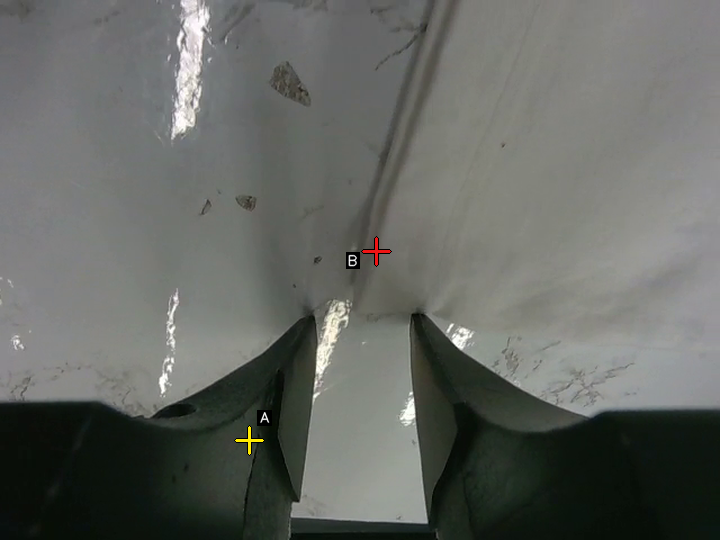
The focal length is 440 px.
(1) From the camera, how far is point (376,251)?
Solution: 13.5 centimeters.
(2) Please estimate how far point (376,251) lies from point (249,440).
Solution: 7.9 centimeters.
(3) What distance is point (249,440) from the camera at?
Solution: 6.5 centimeters.
